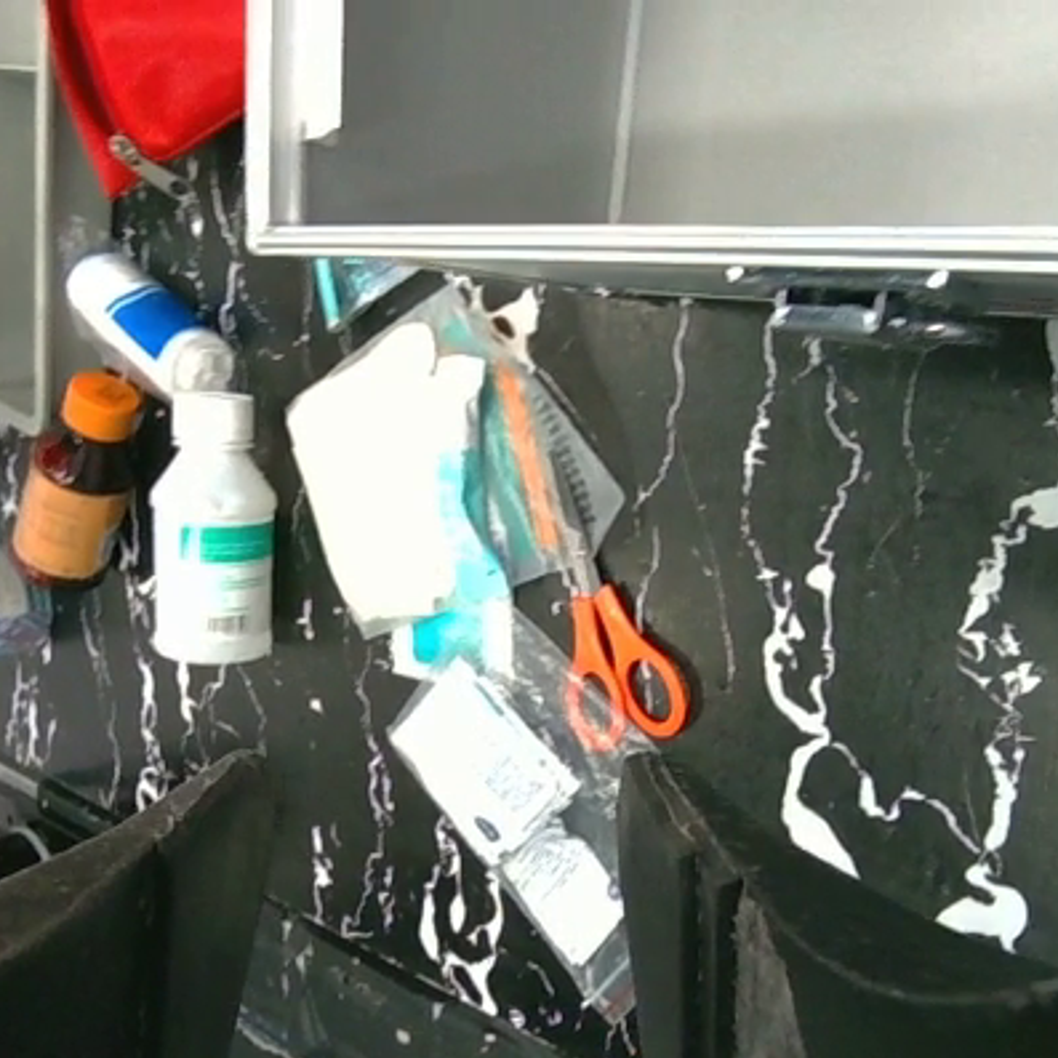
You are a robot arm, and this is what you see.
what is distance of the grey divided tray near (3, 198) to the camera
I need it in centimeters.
48.6 centimeters
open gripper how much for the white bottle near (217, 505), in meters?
0.044 meters
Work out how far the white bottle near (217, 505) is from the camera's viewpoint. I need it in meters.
0.382 meters
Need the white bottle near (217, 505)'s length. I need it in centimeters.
10.1 centimeters
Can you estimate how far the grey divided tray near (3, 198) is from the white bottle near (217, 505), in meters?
0.229 meters
